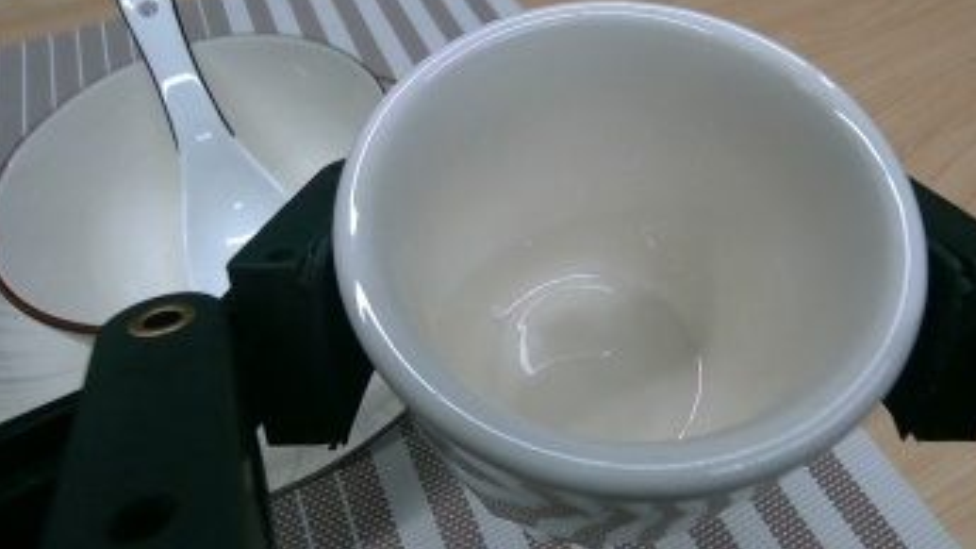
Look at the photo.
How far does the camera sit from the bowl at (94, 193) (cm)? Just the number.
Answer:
20
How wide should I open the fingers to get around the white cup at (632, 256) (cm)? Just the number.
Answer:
7
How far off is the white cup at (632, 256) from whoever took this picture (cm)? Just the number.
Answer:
12
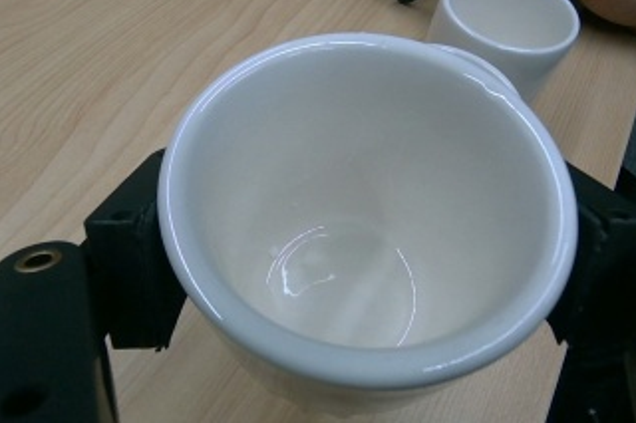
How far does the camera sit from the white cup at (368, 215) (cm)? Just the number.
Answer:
12
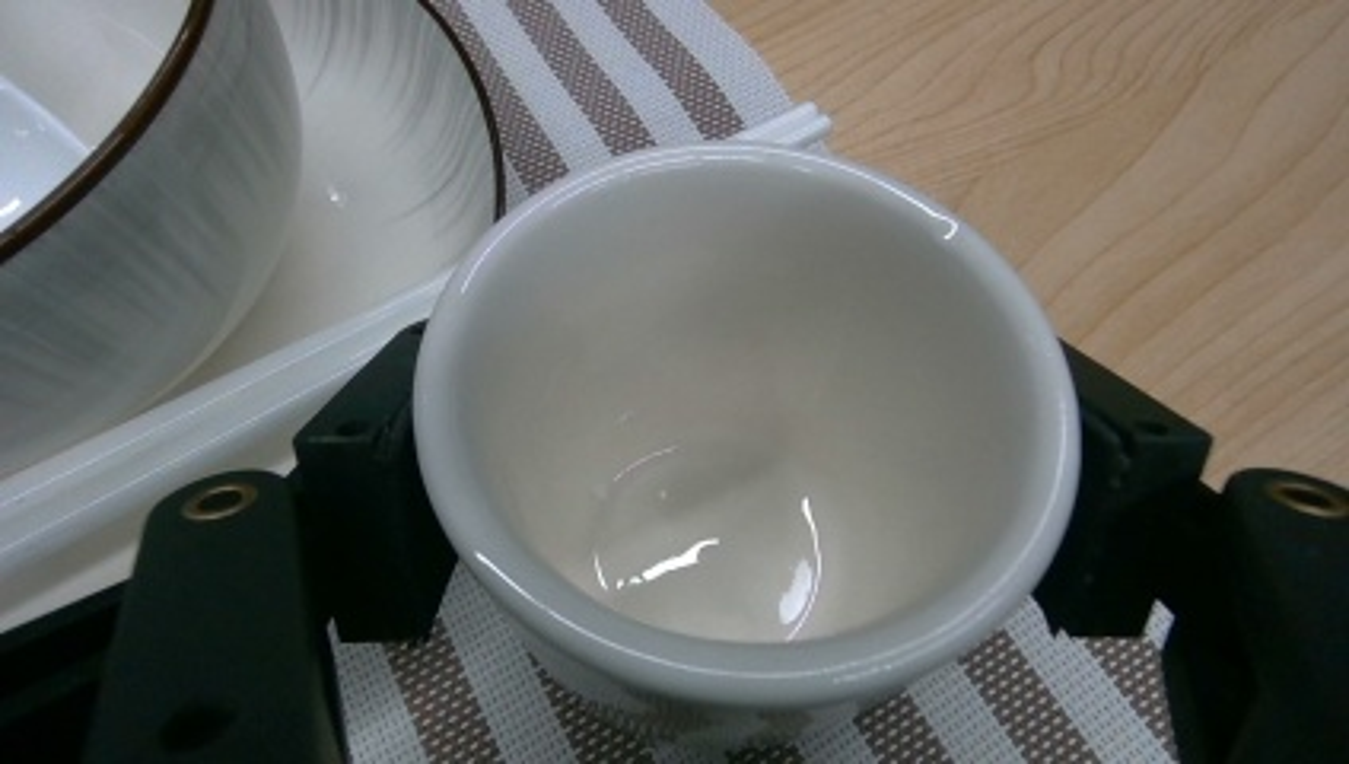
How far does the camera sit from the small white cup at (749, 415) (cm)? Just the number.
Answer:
12
